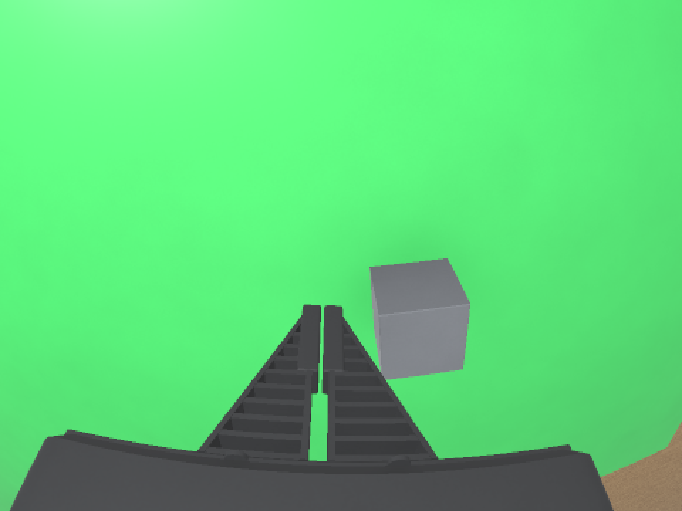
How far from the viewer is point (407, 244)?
165 mm

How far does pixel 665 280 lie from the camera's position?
182 mm

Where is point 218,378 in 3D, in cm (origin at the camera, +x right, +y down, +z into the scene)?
(-6.2, 6.3, 19.8)

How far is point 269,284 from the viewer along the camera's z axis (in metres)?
0.17

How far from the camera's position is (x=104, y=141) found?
13.7 centimetres

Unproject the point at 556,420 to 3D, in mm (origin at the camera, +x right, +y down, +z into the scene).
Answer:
(143, 108, 233)

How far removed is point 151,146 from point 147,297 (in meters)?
0.07

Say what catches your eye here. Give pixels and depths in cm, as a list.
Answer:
- cube (419,318): 14.2 cm

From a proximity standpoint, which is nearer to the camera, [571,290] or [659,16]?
[659,16]

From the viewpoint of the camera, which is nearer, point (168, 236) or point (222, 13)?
point (222, 13)

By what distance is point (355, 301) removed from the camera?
177 millimetres

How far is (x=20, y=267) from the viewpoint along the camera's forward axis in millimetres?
162

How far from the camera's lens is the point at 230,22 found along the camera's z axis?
120mm

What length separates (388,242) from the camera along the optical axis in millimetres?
164

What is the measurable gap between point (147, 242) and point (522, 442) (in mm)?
256

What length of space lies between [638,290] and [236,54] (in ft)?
0.73

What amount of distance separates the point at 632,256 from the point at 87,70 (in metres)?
0.26
